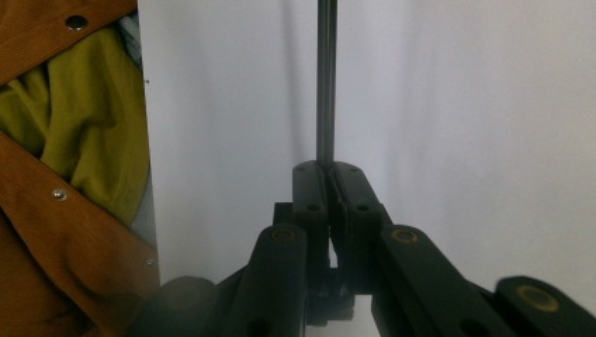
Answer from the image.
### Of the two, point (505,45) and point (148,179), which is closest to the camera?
Point (505,45) and point (148,179) differ in depth, and the closer of them is point (505,45).

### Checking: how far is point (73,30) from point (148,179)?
The distance of point (73,30) from point (148,179) is about 12.7cm.

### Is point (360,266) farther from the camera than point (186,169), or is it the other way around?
When point (360,266) and point (186,169) are compared by camera distance, the farther is point (186,169).

